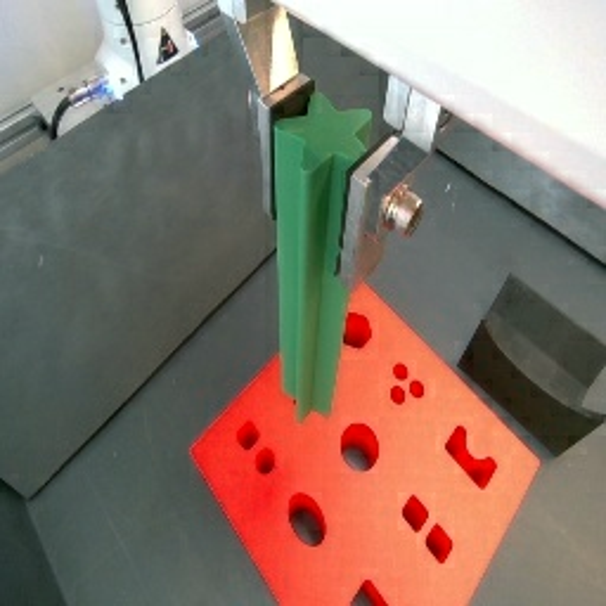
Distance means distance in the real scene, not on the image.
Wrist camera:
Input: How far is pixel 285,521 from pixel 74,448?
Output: 0.234 m
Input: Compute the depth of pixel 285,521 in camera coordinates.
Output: 0.312 m
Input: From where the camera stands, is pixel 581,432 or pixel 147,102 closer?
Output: pixel 581,432
